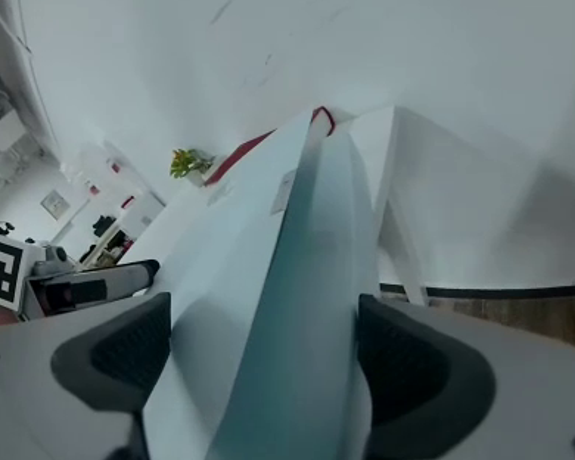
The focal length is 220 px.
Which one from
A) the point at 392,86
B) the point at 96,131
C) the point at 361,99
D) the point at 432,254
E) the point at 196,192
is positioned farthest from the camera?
the point at 96,131

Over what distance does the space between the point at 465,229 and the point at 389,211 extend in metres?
0.208

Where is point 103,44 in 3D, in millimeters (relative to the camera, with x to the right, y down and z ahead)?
(-592, -575, 415)

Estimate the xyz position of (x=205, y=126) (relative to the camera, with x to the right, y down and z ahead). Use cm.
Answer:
(-23.6, -29.7, 56.7)

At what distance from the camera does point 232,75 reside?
1.300 feet

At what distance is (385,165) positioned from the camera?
254 millimetres

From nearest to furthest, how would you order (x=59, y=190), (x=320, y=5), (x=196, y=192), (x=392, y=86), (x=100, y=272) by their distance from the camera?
(x=100, y=272) → (x=320, y=5) → (x=392, y=86) → (x=196, y=192) → (x=59, y=190)

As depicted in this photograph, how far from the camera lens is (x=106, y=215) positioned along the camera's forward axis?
3.937m

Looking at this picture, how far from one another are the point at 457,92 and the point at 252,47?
36.6cm

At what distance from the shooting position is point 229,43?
1.088ft

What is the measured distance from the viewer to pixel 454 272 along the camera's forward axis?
0.596 meters

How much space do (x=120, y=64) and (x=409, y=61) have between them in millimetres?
810

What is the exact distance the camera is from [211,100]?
0.479m

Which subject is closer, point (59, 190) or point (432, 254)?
point (432, 254)

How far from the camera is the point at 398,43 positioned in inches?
9.44

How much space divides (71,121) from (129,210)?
89.5 cm

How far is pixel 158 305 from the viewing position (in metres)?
0.073

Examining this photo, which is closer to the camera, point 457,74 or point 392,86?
point 457,74

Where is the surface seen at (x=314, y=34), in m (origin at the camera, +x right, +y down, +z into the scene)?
(0.053, -0.309, 0.274)

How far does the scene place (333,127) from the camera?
15.61 inches

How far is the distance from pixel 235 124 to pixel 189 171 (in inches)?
9.94

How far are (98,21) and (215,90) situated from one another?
0.496 meters

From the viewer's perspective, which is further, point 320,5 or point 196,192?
point 196,192
